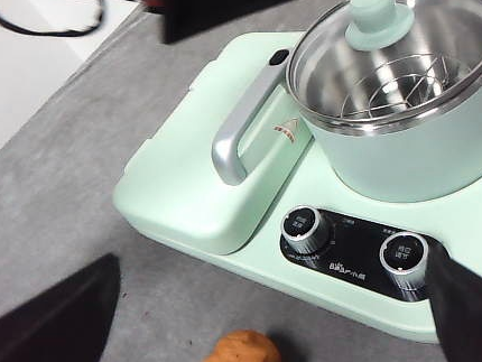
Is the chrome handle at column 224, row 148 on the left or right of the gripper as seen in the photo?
left

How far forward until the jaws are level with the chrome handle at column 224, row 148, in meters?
0.278

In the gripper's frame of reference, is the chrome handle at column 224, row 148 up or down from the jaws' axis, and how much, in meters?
down by 0.077

